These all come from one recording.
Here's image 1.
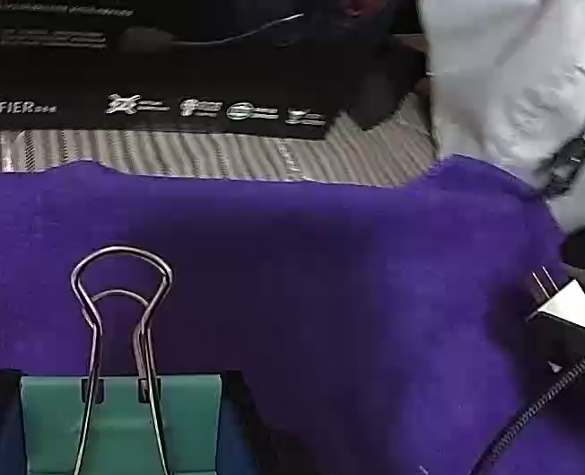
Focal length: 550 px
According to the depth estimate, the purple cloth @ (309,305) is 240 mm from the camera.
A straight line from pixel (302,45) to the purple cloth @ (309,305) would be 125 mm long.
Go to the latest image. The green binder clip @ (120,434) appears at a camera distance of 104 mm.
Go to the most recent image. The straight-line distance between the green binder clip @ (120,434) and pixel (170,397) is 13 mm.
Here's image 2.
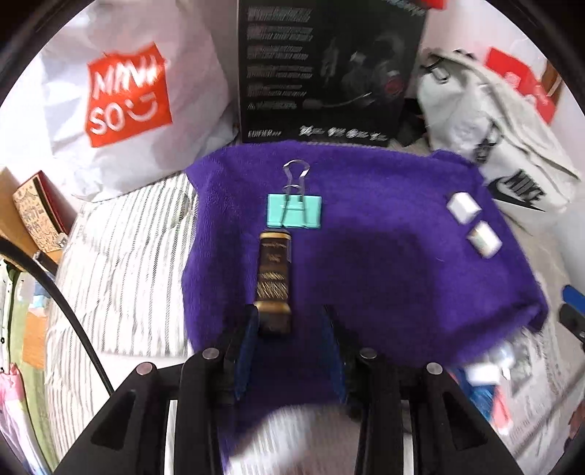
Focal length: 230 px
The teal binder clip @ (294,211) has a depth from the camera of 179 mm.
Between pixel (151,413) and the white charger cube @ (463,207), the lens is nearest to pixel (151,413).
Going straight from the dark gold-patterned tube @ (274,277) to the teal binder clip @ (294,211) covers 59 mm.
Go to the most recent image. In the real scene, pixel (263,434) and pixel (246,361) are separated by 72 mm, point to point.
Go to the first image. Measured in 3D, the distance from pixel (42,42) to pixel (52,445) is 173 mm.
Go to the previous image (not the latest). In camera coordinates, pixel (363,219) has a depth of 256 mm.
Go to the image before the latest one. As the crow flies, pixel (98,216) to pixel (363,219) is 122 mm.
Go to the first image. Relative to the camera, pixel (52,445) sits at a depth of 99 mm.
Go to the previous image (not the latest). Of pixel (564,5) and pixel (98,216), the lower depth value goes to pixel (98,216).
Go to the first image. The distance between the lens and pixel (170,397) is 107 mm.
